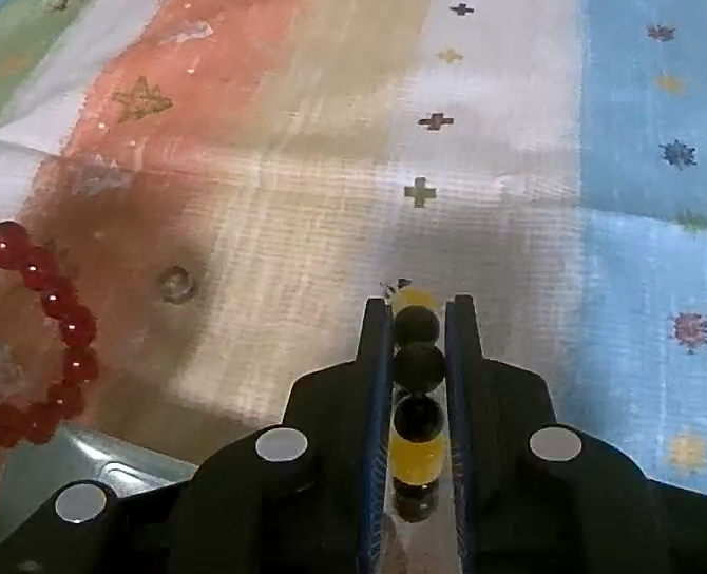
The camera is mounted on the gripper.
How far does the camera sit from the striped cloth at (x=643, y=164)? 0.329 metres.
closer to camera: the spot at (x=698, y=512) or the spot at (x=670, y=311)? The spot at (x=698, y=512).
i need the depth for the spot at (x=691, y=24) 0.387 metres.
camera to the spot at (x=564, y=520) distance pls 0.073 metres.
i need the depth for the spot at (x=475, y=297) 0.300 metres.
